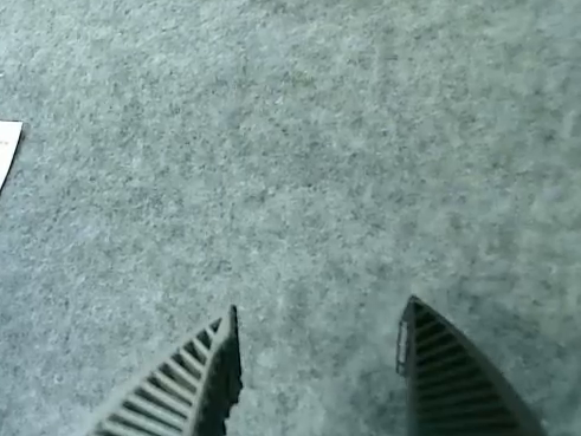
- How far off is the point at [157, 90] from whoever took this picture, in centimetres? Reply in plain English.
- Close to 21.4 centimeters.
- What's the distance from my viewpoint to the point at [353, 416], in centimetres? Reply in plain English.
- It's 14.1 centimeters away.
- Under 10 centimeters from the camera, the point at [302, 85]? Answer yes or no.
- no
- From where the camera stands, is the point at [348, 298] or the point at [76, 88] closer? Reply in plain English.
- I'd say the point at [348, 298].
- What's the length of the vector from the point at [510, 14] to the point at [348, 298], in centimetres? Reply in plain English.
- I'd say 10.2 centimeters.
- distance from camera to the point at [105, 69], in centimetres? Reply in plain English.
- Maybe 23.1 centimeters.
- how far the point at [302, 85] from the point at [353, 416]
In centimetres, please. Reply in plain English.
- Around 11.0 centimeters, point to point.
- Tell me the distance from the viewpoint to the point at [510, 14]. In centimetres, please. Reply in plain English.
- The depth is 17.0 centimeters.
